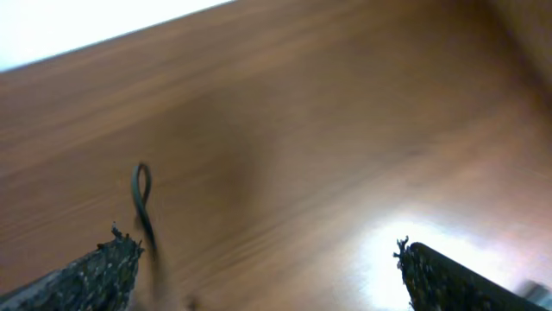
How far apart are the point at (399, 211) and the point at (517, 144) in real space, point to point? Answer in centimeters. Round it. 34
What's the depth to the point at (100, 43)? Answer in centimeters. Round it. 46
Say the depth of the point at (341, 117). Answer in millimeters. 522
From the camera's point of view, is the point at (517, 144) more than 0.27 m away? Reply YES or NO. YES.
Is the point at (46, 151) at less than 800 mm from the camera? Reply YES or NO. YES.
